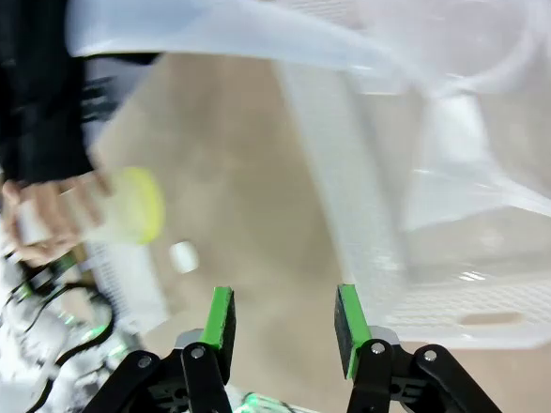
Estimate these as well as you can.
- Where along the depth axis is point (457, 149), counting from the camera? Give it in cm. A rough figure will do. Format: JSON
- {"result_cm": 26}
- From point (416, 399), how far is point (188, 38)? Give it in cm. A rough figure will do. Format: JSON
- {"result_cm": 16}
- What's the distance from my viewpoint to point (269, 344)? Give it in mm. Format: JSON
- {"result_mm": 492}
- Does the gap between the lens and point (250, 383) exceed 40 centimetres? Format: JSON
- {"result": true}
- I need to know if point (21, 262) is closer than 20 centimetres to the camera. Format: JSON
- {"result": false}
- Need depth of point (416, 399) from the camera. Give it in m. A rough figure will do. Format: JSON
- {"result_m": 0.09}
